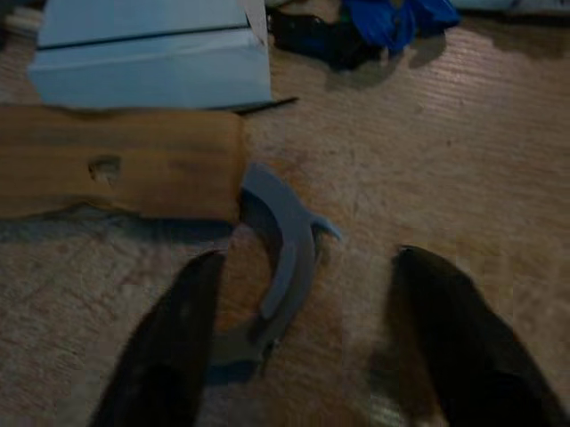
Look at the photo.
**i need the depth for the spot at [221, 21]**
11.8 cm

**Find the distance between the spot at [369, 218] and the camera.**
11.8 cm

**Is the separation between the spot at [14, 118] and the camera under 30 cm? (Y/N)**
Y

**Give the depth of the spot at [442, 143] relative to the camera.**
12.2 cm

**From the camera's point of view, is the spot at [253, 205] more than 5.4 cm away? (Y/N)**
Y

**Guess how far the spot at [209, 26] is from the lens.**
11.8 cm

